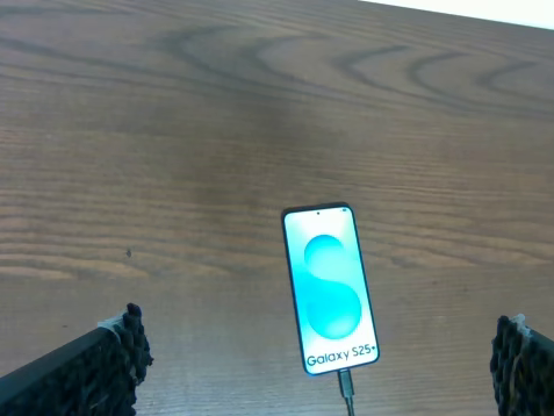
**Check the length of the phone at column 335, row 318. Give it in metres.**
roughly 0.158 metres

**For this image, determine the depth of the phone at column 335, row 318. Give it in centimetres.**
roughly 36.2 centimetres

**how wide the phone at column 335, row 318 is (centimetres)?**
roughly 7.3 centimetres

